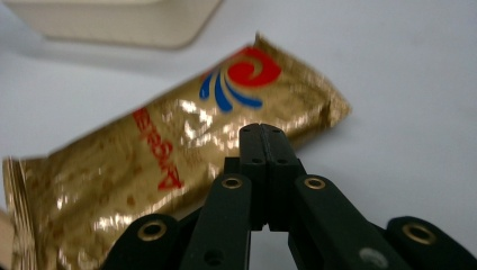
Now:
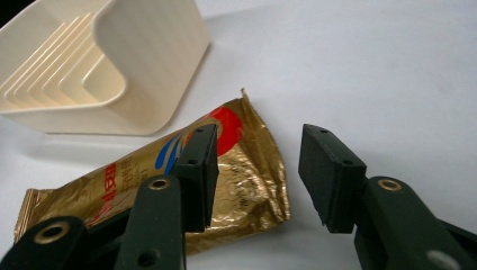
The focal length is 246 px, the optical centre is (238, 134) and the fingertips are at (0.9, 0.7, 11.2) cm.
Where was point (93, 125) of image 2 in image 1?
[119, 29]
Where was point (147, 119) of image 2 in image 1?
[178, 28]
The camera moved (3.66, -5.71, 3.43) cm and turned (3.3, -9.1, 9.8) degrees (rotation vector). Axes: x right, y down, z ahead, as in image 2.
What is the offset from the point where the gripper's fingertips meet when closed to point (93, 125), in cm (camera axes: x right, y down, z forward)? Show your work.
In image 1: (119, 29)
Lens distortion: small
With the camera's turn undone = (119, 29) rotated by (-3.3, 9.1, -9.8) degrees = (152, 68)
Parallax in x = 152 - 93 = 59 px
Pixels from centre = 152 - 238 = -86 px
Depth = (focal length × move right - pixels from centre × move ahead) / parallax = (246 × 3.66 - (-86) × 3.43) / 59 = (900.36 - (-294.98)) / 59 = 1195.34 / 59 = 20.3 cm
Right of the camera = (x - centre x) × depth / focal length = (93 - 238) × 20.3 / 246 = -12.0 cm
Down from the camera = (y - centre y) × depth / focal length = (125 - 134) × 20.3 / 246 = -0.7 cm
Offset = (right, down, depth) - fingertips = (-12.0, -0.7, 20.3) - (0.9, 0.7, 11.2) = (-12.9, -1.4, 9.1) cm
Between the fingers? no
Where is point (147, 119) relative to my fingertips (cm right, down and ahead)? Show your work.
In image 1: (178, 28)
Lens distortion: small
With the camera's turn undone = (178, 28) rotated by (-3.3, 9.1, -9.8) degrees = (204, 55)
Parallax in y = 55 - 119 = -64 px
Pixels from centre = 55 - 134 = -79 px
Depth = (focal length × move down - pixels from centre × move ahead) / parallax = (246 × (-5.71) - (-79) × 3.43) / (-64) = (-1404.66 - (-270.97)) / (-64) = -1133.69 / (-64) = 17.7 cm
Right of the camera = (x - centre x) × depth / focal length = (147 - 238) × 17.7 / 246 = -6.5 cm
Down from the camera = (y - centre y) × depth / focal length = (119 - 134) × 17.7 / 246 = -1.1 cm
Offset = (right, down, depth) - fingertips = (-6.5, -1.1, 17.7) - (0.9, 0.7, 11.2) = (-7.4, -1.8, 6.5) cm
Between the fingers? no
